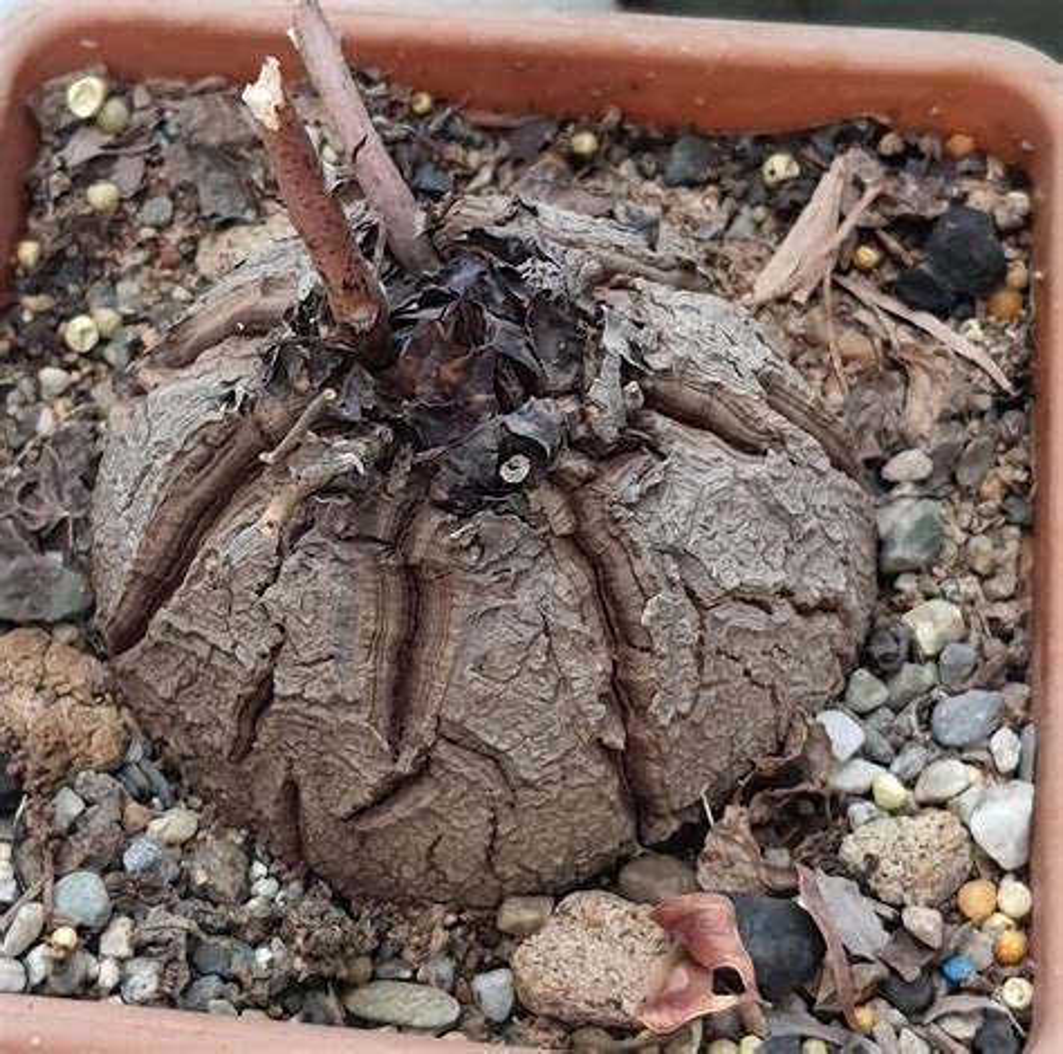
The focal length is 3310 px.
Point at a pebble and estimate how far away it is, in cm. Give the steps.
Position in the image: (909, 857)
Edges: (839, 855), (969, 857)
Apparent span = √((969 − 839)² + (857 − 855)²) = 130 px
Real span ≈ 1.4 cm
Distance = focal length × real span / apparent span = 3310 × 1.4 / 130 = 35.6 cm
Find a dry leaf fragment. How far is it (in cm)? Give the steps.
Position in the image: (927, 326)
Edges: (837, 274), (1012, 386)
Apparent span = √((1012 − 837)² + (386 − 274)²) = 208 px
Real span ≈ 2.5 cm
Distance = focal length × real span / apparent span = 3310 × 2.5 / 208 = 39.8 cm
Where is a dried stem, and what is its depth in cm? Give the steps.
Position in the image: (319, 216)
Edges: (259, 75), (382, 362)
Apparent span = √((382 − 259)² + (362 − 75)²) = 312 px
Real span ≈ 2.7 cm
Distance = focal length × real span / apparent span = 3310 × 2.7 / 312 = 28.6 cm
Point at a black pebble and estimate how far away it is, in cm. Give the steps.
Position in the image: (779, 942)
Edges: (743, 893), (801, 985)
Apparent span = √((801 − 743)² + (985 − 893)²) = 109 px
Real span ≈ 1.1 cm
Distance = focal length × real span / apparent span = 3310 × 1.1 / 109 = 33.4 cm
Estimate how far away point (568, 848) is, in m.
0.349
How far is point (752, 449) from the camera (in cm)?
35.1
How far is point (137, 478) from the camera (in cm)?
35.2
